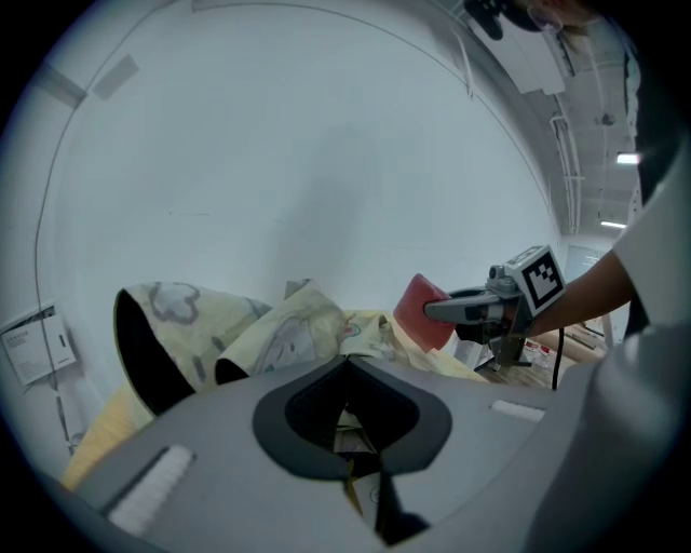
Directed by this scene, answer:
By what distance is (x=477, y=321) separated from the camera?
174mm

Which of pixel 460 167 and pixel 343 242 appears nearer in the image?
pixel 343 242

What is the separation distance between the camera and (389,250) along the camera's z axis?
0.536 meters

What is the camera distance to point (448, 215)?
0.589 m

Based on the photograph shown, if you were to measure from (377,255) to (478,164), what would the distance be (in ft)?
2.569

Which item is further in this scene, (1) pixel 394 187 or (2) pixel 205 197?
(1) pixel 394 187

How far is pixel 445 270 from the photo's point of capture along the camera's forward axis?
644 mm

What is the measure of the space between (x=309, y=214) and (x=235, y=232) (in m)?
0.209

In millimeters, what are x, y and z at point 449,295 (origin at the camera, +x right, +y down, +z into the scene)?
(168, 33, 237)

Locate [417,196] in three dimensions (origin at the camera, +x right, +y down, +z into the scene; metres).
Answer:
(0.258, -0.285, 0.526)

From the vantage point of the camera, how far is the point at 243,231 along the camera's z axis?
0.391m

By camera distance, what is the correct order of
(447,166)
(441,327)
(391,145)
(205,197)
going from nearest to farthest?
1. (441,327)
2. (205,197)
3. (391,145)
4. (447,166)

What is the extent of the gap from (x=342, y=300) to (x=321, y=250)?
0.178 metres

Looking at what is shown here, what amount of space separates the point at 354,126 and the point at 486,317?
601mm

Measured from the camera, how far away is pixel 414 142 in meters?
0.480

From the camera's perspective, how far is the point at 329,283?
1.639ft

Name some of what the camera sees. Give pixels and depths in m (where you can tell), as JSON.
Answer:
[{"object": "umbrella", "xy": [282, 331]}, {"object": "cloth", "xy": [418, 312], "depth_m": 0.238}]

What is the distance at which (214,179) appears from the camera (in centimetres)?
33.1
